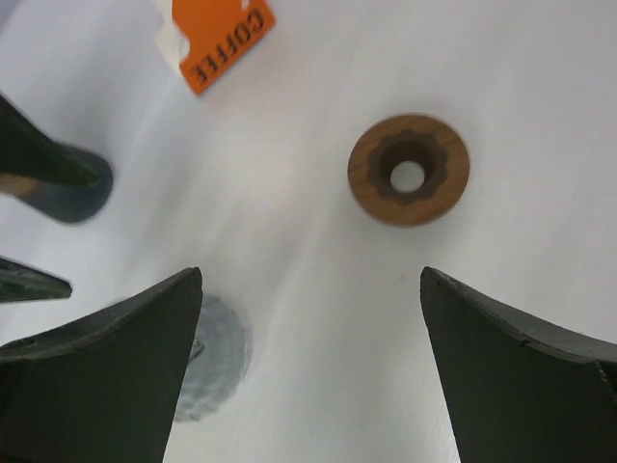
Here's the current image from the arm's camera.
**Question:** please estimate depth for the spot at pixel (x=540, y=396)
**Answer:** 7.1 cm, roughly.

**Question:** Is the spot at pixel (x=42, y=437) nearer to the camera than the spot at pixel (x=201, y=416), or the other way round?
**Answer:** It's the spot at pixel (x=42, y=437).

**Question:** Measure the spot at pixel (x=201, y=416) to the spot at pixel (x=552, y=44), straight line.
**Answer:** Looks like 44.6 cm.

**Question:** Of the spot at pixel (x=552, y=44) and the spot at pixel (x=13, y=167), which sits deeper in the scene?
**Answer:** I'd go with the spot at pixel (x=552, y=44).

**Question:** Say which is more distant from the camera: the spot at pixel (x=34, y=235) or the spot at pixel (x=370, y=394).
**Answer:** The spot at pixel (x=34, y=235).

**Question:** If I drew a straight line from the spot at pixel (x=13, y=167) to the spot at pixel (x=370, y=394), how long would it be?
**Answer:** About 28.4 cm apart.

